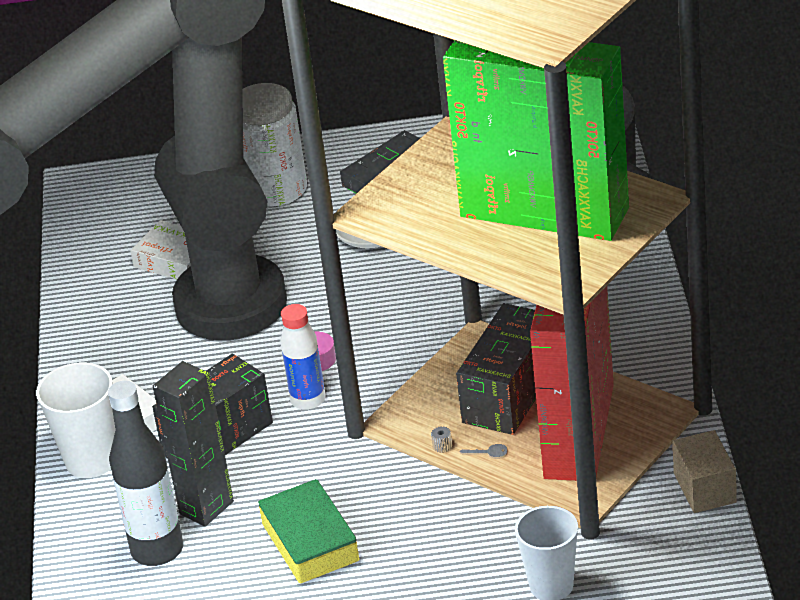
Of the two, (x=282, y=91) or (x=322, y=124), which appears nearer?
(x=282, y=91)

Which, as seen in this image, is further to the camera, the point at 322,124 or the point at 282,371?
the point at 322,124

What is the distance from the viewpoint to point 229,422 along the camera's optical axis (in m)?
2.963

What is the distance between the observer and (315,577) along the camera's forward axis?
2807 millimetres

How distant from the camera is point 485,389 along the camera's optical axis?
2.924 m

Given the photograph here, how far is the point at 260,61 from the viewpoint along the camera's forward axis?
521.7 centimetres

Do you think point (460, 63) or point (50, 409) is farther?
point (50, 409)

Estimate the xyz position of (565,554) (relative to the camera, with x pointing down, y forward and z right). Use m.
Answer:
(0.266, 2.700, 0.173)

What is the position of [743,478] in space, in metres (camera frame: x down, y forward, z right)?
(0.284, 4.123, 0.547)

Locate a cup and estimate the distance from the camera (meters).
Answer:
(79, 416), 2.902 meters

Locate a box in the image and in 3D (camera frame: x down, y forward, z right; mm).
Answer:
(519, 138), at (-167, 2680, 124)

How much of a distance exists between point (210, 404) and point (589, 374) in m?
0.414

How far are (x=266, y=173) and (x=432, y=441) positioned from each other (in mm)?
536

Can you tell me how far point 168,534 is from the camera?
111.50 inches

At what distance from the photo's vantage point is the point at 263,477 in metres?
2.946

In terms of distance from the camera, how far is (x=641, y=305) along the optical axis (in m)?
3.119

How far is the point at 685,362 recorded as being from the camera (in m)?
3.029

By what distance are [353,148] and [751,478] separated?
1.044 meters

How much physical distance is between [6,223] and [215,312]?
5.958 feet
